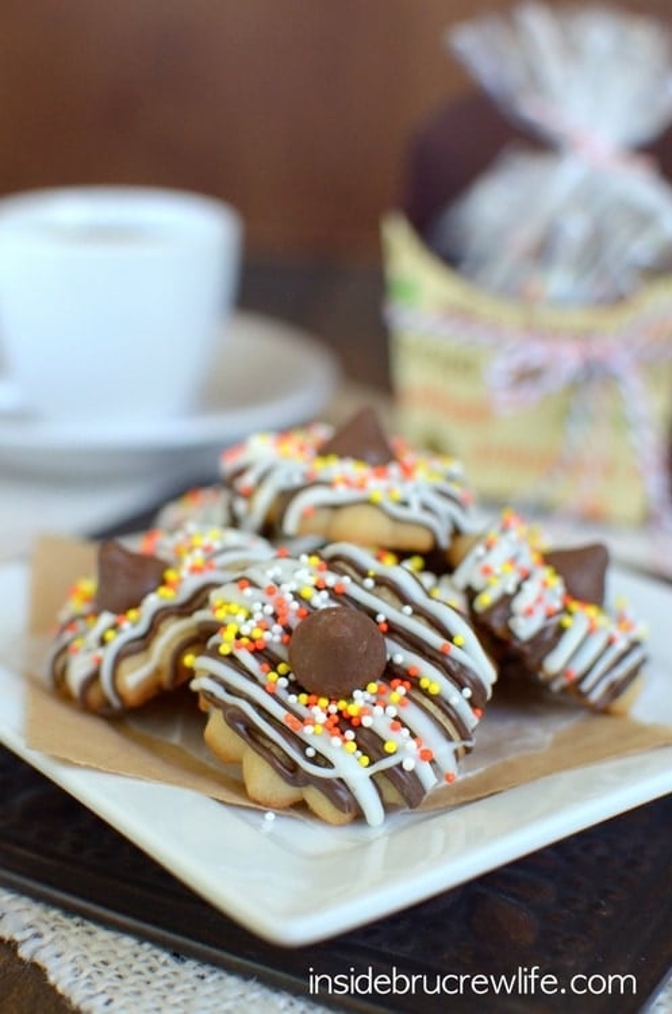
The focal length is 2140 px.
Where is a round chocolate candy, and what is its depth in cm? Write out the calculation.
Pixel: (337, 652)
Endpoints: (290, 664), (384, 638)
Size in the image = √((384 - 290)² + (664 - 638)²) = 98 px
Actual size ≈ 2.0 cm
Depth = focal length · actual size / size in the image = 2140 · 2.0 / 98 = 43.7 cm
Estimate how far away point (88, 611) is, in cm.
49.8
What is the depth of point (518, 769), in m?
0.456
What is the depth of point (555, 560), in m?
0.496
